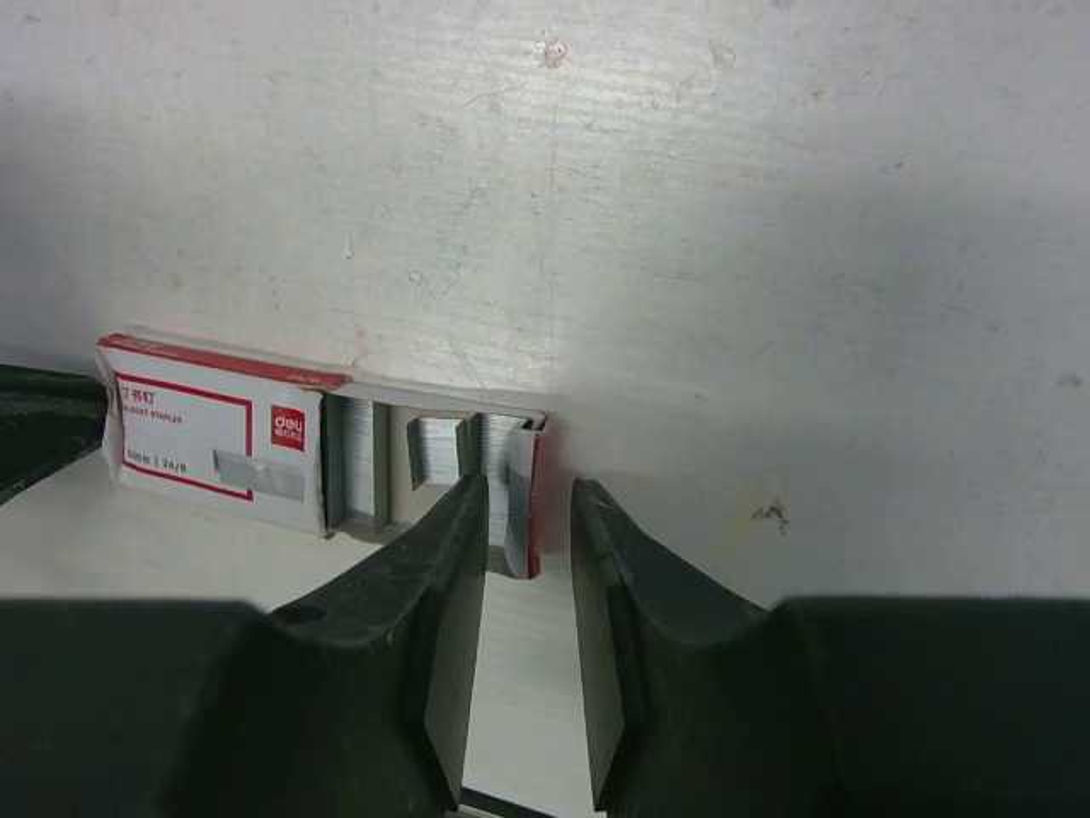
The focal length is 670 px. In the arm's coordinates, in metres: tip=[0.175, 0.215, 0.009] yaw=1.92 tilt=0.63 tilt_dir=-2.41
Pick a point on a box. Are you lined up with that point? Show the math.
Box: at (309, 447)
Going straight down, the gripper lands at: (531, 487)
Offset right in the image ~ -0.053 m
Offset up in the image ~ 0.007 m
Image right, in the arm's axes = (cos(yaw), sin(yaw)) = (cos(1.92), sin(1.92)) = (-0.342, 0.940)
Image up, in the arm's axes = (-sin(yaw), cos(yaw)) = (-0.940, -0.342)
Move = offset right * image right + offset up * image up = -0.053 * (-0.342, 0.940) + 0.007 * (-0.940, -0.342) = (0.012, -0.052) m
Target = tip + move = (0.175, 0.215) + (0.012, -0.052) = (0.187, 0.163) m
Distance to move = sqrt(0.012**2 + (-0.052)**2) = 0.053 m
Lined up (within 0.02 m)? 0.053 >= 0.02, so no
